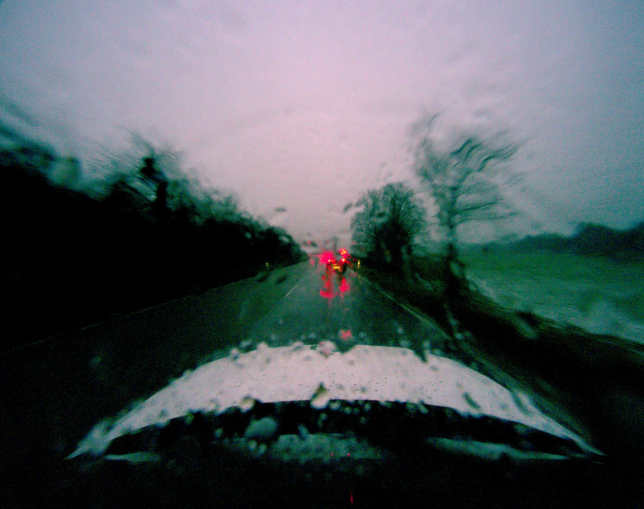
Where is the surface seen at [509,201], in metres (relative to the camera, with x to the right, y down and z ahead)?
(7.98, -2.23, 10.49)

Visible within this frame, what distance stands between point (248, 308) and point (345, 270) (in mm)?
12393

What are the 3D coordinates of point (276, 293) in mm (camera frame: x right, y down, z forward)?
(-1974, 1591, 9512)

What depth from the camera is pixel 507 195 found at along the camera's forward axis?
11.2 m

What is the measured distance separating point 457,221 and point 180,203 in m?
17.6

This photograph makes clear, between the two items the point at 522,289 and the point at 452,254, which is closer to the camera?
the point at 452,254

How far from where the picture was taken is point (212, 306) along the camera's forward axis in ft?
24.6

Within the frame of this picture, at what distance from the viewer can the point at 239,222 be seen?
29829mm

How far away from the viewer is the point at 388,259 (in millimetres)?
46418

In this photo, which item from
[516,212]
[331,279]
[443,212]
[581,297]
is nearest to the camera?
[516,212]

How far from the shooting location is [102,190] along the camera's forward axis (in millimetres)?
11723

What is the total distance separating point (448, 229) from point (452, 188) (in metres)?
1.84

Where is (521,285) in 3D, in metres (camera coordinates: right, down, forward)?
(23.11, 3.77, 28.61)

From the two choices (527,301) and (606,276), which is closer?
(527,301)

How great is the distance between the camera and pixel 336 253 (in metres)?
19.4

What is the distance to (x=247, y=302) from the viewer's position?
8195mm

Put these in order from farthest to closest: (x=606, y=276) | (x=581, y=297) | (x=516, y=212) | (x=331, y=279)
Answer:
(x=606, y=276) > (x=581, y=297) > (x=331, y=279) > (x=516, y=212)

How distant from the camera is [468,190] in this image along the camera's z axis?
1159 cm

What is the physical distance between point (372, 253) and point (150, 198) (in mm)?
34960

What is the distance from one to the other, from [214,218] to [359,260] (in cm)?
1424

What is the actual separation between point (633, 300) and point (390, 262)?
1152 inches

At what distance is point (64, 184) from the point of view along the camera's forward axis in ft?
30.3

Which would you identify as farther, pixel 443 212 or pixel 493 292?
pixel 493 292
